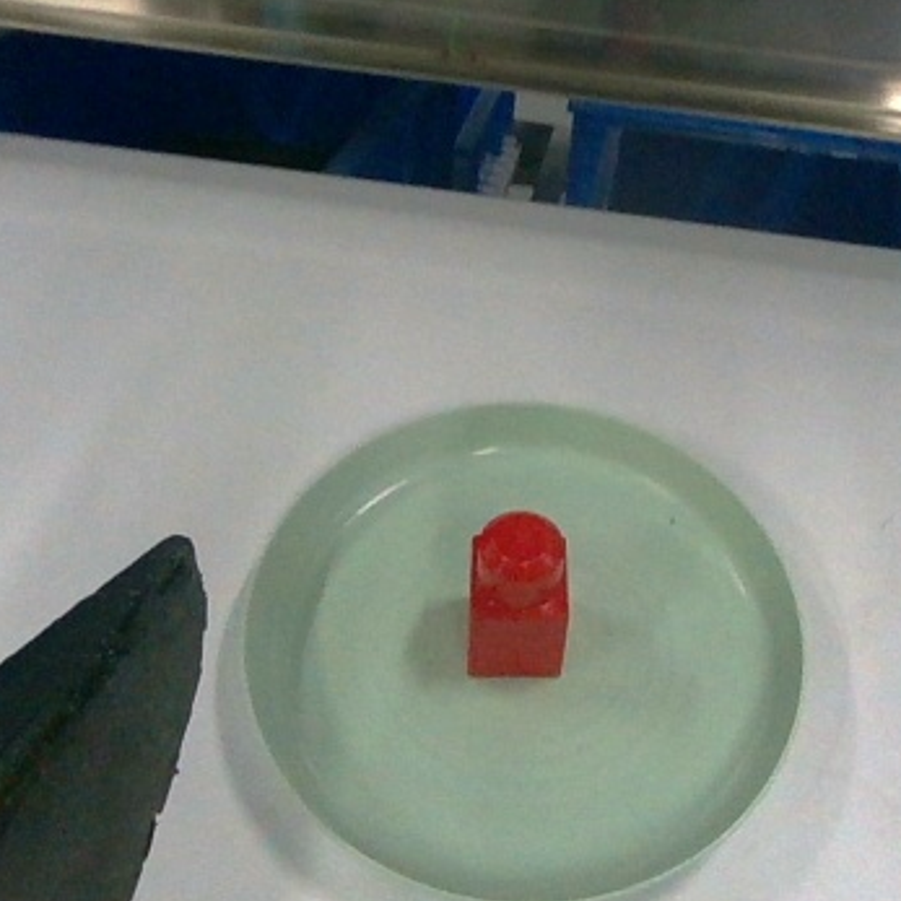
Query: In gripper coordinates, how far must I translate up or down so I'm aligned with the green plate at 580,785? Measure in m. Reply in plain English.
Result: The gripper's vertical error to the green plate at 580,785, expressed in its own frame, is 0.207 meters down.
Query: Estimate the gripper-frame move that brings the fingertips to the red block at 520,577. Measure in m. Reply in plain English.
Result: The fingertips will meet the red block at 520,577 after a gripper-frame move of 0.019 meters to the left, 0.148 meters down and 0.156 meters forward.
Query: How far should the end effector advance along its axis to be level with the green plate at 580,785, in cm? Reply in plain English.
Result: For the fingertips to be even with the green plate at 580,785, the arm must advance 12.9 centimeters.
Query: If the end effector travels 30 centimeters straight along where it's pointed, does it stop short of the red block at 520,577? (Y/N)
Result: N
